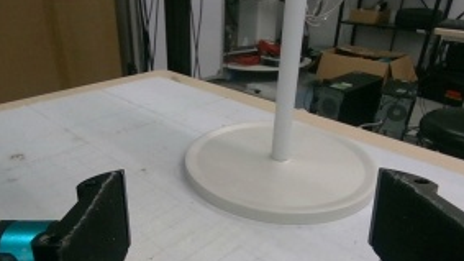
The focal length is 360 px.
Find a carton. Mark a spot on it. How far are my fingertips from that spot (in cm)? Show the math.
Where the fingertips would meet: at (241, 198), depth ≈ 11.2 cm
Carton: at (387, 64), depth ≈ 231.5 cm
Ahead = object depth − fingertip depth = 231.5 − 11.2 = 220.3 cm
Right of the fingertips ≈ 112.8 cm
Down from the fingertips ≈ -74.5 cm
Total distance = √(ahead² + right² + down²) = √(220.3² + 112.8² + (-74.5)²) = 258.5 cm
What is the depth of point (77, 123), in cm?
50.3
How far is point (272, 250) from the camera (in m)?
0.284
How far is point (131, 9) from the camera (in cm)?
211.8
